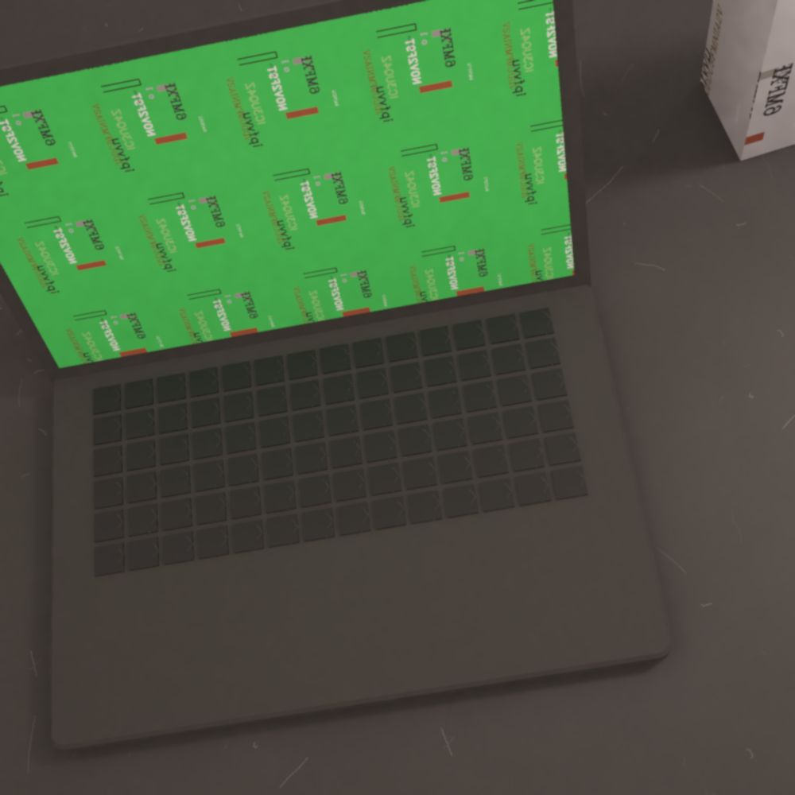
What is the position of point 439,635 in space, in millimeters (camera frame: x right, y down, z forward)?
(21, 118, 555)

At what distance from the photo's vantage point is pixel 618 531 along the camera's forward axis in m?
0.563

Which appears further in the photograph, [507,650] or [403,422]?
[403,422]

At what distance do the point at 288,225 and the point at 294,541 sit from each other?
0.541ft

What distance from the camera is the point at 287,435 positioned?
2.001 feet

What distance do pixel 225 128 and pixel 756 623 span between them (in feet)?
1.158

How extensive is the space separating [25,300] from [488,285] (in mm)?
251

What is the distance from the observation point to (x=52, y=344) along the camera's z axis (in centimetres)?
62.6

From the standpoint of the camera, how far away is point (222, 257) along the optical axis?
590mm

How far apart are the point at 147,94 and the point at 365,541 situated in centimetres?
24.6

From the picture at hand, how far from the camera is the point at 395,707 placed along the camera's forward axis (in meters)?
0.555

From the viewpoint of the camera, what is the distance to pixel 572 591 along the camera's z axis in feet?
1.819

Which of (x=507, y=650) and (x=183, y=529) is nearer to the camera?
(x=507, y=650)

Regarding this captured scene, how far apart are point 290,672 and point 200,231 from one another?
0.229m

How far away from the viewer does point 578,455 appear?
0.582 m

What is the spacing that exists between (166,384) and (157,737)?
0.632 feet

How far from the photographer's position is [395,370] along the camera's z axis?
24.28 inches

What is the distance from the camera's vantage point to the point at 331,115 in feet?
1.753

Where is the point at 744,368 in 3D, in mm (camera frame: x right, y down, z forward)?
(187, -16, 602)

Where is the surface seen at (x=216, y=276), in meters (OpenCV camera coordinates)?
(-0.097, -0.065, 0.599)

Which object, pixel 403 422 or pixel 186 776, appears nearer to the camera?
pixel 186 776
